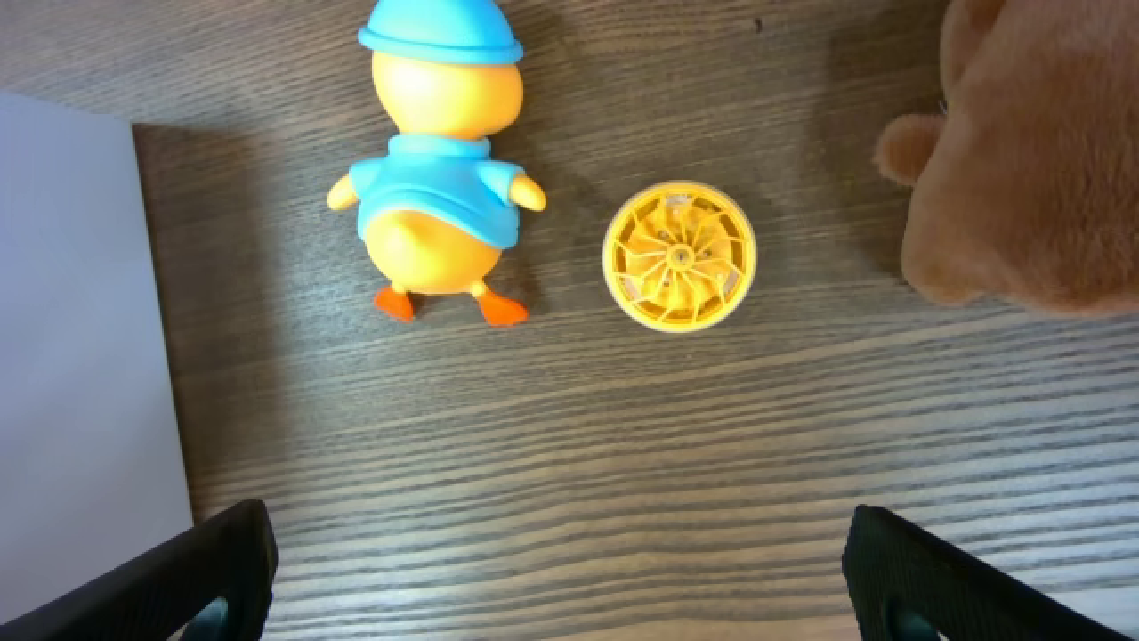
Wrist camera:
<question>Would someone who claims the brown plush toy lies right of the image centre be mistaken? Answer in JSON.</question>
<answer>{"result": "no"}</answer>
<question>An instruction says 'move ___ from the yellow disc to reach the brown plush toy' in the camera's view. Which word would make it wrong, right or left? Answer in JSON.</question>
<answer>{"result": "left"}</answer>
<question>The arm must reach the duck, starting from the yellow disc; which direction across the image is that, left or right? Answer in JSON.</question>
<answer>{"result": "left"}</answer>
